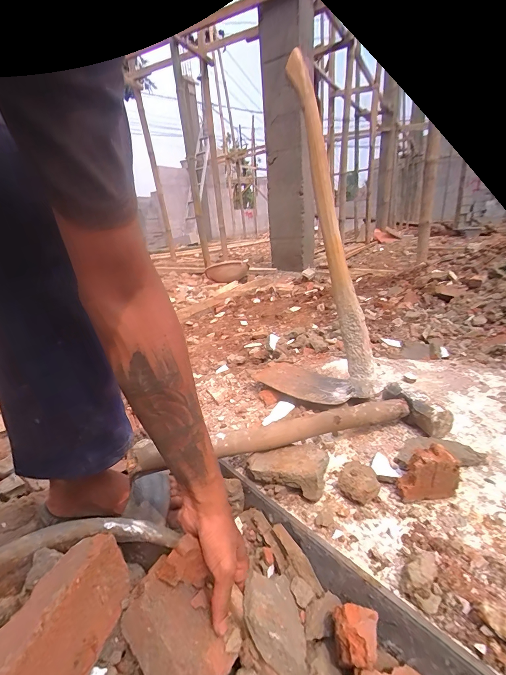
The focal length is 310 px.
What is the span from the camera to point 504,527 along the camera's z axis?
1.225 feet

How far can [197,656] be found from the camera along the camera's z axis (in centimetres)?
29.8

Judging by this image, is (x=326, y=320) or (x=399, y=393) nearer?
(x=399, y=393)

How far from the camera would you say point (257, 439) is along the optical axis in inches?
19.11

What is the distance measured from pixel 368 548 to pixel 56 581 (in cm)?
32.7

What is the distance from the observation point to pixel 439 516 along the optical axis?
15.57 inches

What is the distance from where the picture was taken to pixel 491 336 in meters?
0.937

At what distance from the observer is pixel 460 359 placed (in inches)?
32.16

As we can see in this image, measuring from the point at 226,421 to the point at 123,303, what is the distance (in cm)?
41.6

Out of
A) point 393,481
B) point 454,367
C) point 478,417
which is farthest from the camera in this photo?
point 454,367

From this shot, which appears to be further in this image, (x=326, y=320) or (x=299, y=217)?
(x=299, y=217)

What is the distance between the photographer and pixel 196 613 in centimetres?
33.7

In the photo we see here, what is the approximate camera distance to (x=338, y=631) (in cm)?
31.4

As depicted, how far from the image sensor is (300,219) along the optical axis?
257.9 cm

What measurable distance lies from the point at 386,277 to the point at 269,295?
0.741 meters

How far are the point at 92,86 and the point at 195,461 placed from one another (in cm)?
33.6

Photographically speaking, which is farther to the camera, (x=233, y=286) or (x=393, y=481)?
(x=233, y=286)

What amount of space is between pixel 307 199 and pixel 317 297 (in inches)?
46.58

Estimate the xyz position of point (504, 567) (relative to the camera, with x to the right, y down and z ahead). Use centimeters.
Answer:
(26.2, 24.0, 32.4)

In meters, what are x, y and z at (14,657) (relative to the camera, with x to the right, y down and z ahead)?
(-0.180, 0.241, 0.234)

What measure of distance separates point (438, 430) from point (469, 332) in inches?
24.59

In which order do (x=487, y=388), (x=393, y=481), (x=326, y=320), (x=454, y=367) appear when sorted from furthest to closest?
(x=326, y=320)
(x=454, y=367)
(x=487, y=388)
(x=393, y=481)

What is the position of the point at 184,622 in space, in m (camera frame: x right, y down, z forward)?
(-0.071, 0.294, 0.320)
